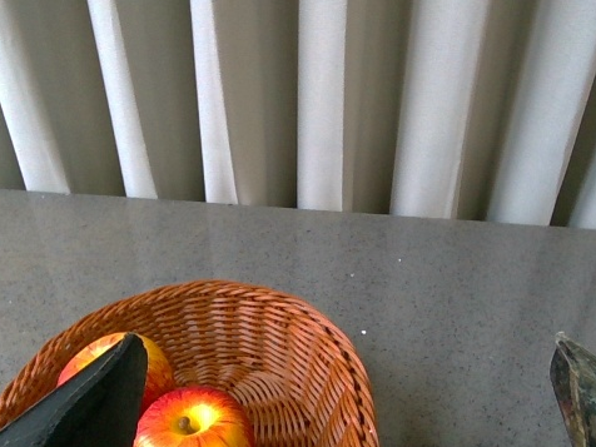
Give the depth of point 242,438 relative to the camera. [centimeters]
About 27.0cm from the camera.
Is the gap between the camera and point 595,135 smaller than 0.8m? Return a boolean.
true
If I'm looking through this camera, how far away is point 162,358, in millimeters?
Its depth is about 338mm.
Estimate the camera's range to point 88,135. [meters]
It's roughly 0.712m from the lens.
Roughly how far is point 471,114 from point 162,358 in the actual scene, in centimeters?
approx 45.5cm
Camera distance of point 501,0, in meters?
The camera is 0.543m from point 501,0.
